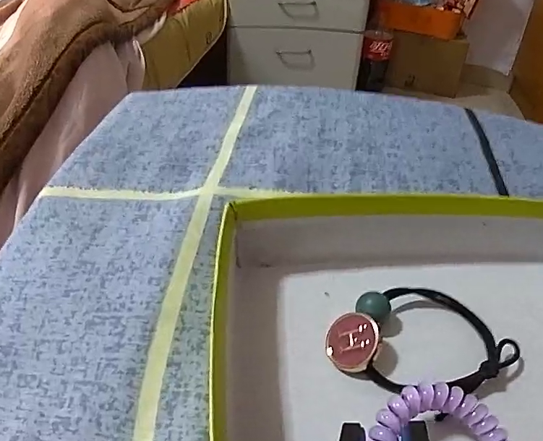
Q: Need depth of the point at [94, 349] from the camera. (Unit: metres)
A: Around 0.154 m.
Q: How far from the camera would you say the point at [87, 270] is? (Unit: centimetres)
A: Around 18.5 cm.
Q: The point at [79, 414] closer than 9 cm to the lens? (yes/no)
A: No.
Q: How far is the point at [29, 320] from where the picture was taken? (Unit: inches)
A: Around 6.5 in.
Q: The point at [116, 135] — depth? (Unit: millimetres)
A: Around 270 mm.
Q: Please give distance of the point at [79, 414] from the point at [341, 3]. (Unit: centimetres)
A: Around 120.6 cm.
